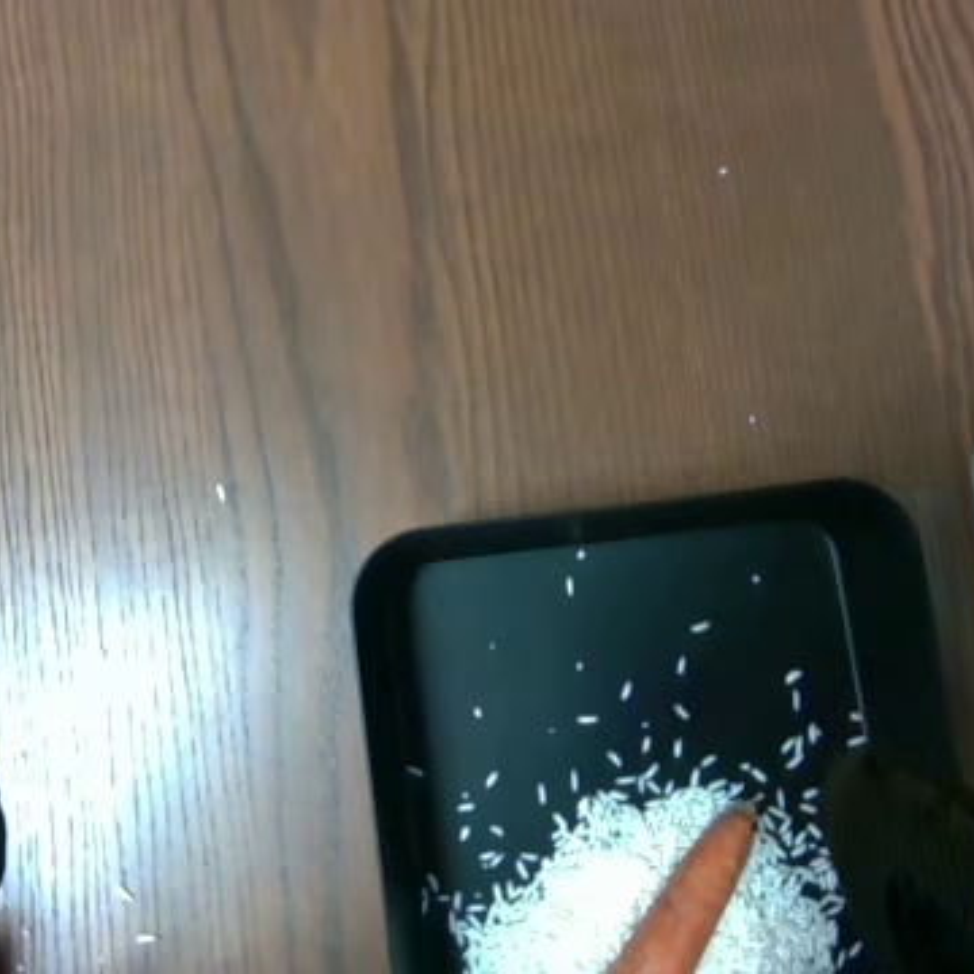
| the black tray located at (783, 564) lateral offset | Right 13.8 centimeters |
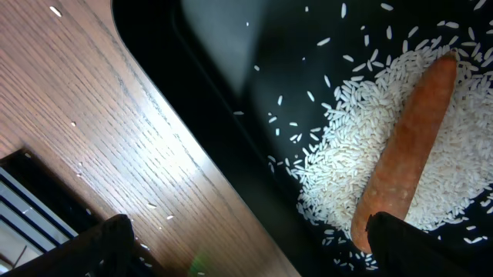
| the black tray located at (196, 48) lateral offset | Left 3.0 centimeters |
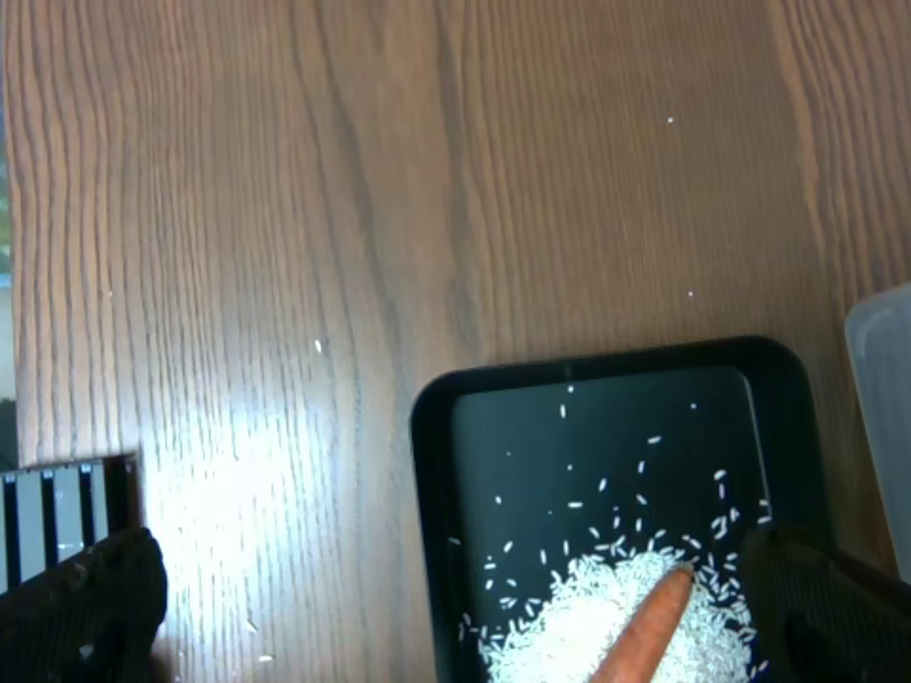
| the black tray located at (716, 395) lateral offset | Right 14.0 centimeters |
